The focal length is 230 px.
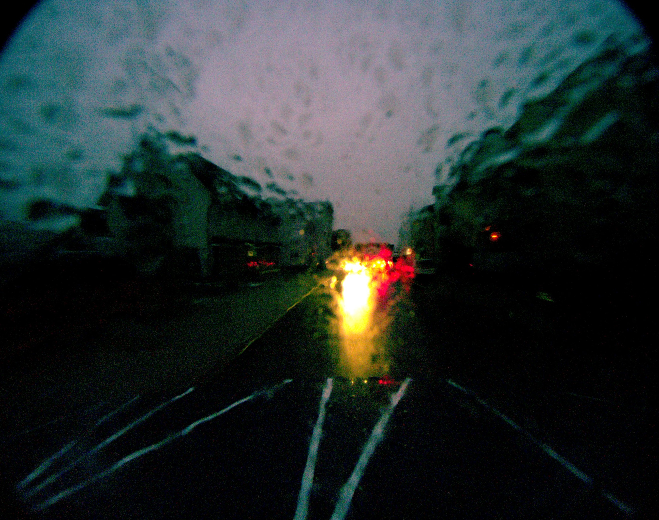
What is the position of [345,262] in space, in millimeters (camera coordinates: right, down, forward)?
(3332, -61, 53950)

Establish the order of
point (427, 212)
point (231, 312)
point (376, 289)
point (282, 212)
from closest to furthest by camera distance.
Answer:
point (231, 312) < point (376, 289) < point (427, 212) < point (282, 212)

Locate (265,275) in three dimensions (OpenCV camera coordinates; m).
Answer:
(-6.92, 1.39, 24.49)

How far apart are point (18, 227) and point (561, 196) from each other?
81.6 feet

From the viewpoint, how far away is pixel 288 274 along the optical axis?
88.8ft

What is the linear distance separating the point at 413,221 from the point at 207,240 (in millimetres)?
19130

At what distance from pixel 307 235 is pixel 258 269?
15.3 meters

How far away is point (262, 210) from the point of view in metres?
27.7

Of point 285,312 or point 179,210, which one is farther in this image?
point 179,210

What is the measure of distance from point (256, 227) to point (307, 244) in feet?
41.1

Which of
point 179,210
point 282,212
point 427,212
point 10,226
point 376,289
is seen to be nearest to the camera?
point 10,226

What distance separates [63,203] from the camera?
46382 mm

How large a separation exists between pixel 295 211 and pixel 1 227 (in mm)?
31417

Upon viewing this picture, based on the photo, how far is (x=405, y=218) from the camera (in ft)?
77.0

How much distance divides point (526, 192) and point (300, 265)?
2996 cm

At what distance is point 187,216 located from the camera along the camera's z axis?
65.0 feet

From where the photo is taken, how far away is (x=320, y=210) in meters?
40.9

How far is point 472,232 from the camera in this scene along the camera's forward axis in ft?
58.4

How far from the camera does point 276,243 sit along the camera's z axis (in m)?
31.6

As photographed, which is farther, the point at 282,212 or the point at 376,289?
the point at 282,212

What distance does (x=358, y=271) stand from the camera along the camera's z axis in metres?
28.9

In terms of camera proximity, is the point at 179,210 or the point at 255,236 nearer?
the point at 179,210

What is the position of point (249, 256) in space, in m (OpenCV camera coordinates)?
(-8.79, -0.61, 24.90)
